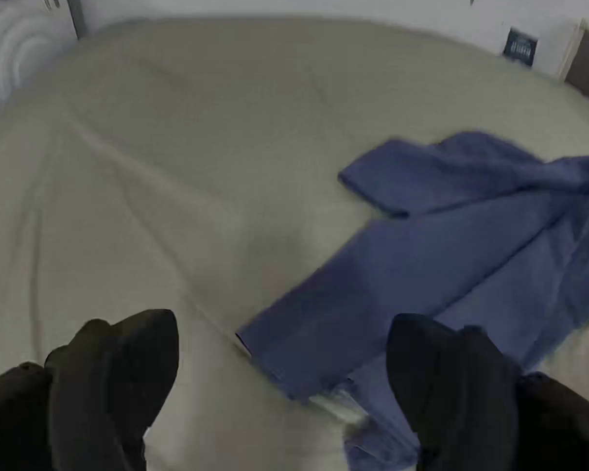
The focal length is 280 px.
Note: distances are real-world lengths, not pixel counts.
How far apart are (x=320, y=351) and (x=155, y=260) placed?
0.470ft

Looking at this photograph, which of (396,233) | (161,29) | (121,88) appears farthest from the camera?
(161,29)

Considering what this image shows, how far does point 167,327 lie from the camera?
0.10 m

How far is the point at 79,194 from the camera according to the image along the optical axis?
0.23 meters

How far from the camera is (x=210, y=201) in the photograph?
9.45 inches

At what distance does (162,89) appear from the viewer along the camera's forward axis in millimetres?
351

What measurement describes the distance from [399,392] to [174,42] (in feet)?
2.33

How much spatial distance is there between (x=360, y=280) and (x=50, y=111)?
21.84 inches

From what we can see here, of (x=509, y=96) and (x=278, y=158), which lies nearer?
(x=278, y=158)

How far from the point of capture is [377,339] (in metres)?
0.18

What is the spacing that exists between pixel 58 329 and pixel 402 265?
0.28 metres

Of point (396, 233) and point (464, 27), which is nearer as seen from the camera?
point (396, 233)

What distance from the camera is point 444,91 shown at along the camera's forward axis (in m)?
0.40

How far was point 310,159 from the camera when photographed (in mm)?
277

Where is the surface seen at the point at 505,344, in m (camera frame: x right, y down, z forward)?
(0.169, 0.094, 0.172)

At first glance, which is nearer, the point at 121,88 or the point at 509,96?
the point at 121,88

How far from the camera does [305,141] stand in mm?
292

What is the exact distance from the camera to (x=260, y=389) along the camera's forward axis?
0.16 metres

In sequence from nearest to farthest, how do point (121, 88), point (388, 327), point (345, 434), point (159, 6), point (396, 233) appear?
point (345, 434) < point (388, 327) < point (396, 233) < point (121, 88) < point (159, 6)

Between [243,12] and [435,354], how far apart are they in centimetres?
109.5

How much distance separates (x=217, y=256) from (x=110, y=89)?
0.40m

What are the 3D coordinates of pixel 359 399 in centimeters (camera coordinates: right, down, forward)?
(4.2, 10.7, 15.7)

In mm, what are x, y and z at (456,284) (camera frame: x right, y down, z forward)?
(132, 44, 201)
